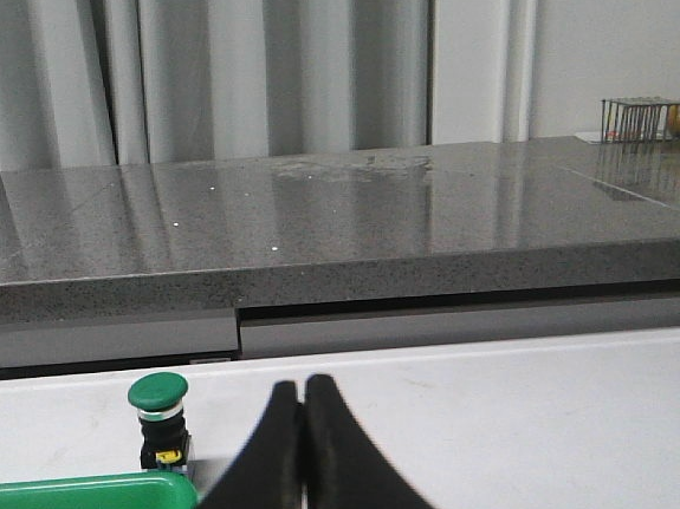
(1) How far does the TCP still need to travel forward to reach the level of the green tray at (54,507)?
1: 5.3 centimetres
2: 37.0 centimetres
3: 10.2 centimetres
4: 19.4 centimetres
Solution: 4: 19.4 centimetres
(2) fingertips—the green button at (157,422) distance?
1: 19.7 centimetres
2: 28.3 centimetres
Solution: 2: 28.3 centimetres
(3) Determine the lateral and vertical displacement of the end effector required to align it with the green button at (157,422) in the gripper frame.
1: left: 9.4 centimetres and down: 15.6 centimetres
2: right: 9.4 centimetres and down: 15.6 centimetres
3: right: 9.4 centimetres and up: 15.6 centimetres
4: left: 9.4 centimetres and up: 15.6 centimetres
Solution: 1: left: 9.4 centimetres and down: 15.6 centimetres
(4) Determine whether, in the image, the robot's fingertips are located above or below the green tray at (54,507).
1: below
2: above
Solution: 2: above
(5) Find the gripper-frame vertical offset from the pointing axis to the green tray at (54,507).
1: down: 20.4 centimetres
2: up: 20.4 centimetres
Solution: 1: down: 20.4 centimetres
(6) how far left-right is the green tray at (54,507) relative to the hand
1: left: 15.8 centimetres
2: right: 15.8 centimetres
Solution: 1: left: 15.8 centimetres
